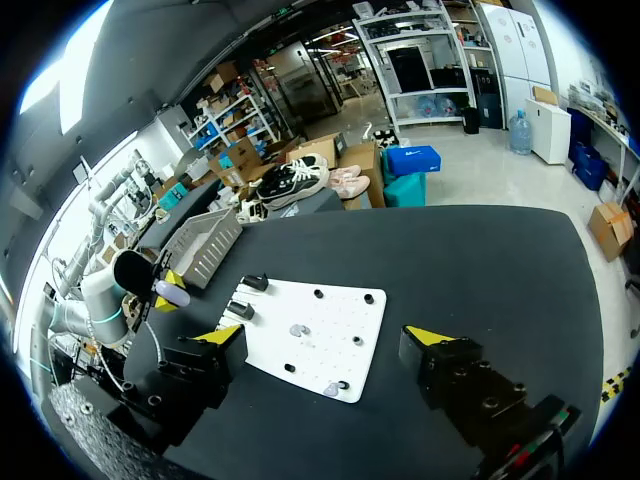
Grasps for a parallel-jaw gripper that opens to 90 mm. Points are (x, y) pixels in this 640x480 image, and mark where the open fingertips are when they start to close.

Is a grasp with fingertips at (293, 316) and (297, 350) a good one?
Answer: Yes

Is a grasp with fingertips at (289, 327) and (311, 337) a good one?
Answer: Yes

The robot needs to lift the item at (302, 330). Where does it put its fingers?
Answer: [[298, 344], [301, 321]]

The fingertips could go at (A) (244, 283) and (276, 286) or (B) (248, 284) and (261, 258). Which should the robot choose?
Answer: A

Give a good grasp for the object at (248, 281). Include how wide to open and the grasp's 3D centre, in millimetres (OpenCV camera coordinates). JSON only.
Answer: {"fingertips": [[252, 300], [264, 271]], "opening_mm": 65, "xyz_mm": [-124, 66, 383]}

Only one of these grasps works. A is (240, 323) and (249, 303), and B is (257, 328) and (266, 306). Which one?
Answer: A

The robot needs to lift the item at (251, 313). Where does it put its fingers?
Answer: [[243, 295], [246, 333]]

